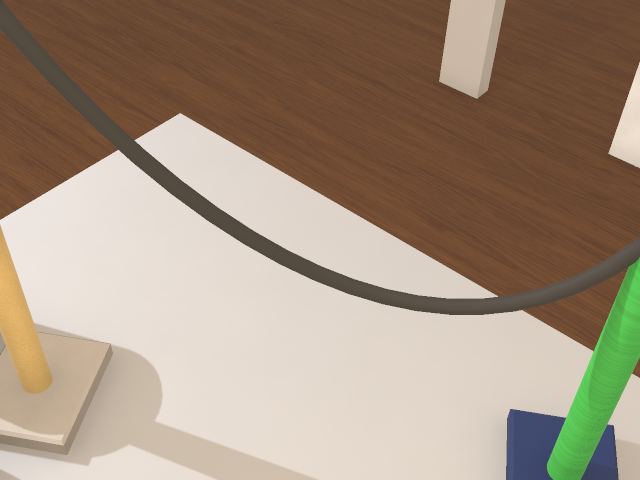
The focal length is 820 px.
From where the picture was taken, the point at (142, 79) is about 79.6 in away.
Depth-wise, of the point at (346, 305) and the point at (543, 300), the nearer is the point at (543, 300).
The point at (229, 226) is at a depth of 15.5 in.
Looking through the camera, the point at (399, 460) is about 20.1 in away.
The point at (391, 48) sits 84.6 in from the camera.
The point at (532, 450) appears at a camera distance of 19.7 in.
